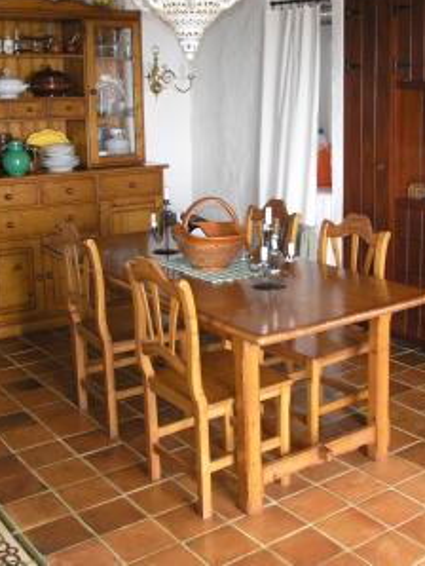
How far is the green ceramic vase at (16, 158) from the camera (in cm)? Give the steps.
Opposite edges: (16, 139), (16, 177)
Physical size: about 23.5 cm
Apparent size = 177 - 139 = 38 px
Focal length: about 810 px
Distance from the camera = focal length * physical size / apparent size = 810 * 23.5 / 38 = 500.9 cm
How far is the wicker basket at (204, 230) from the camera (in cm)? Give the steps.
Opposite edges: (209, 195), (209, 270)
Physical size: about 31.9 cm
Apparent size = 270 - 195 = 75 px
Distance from the camera = focal length * physical size / apparent size = 810 * 31.9 / 75 = 344.5 cm
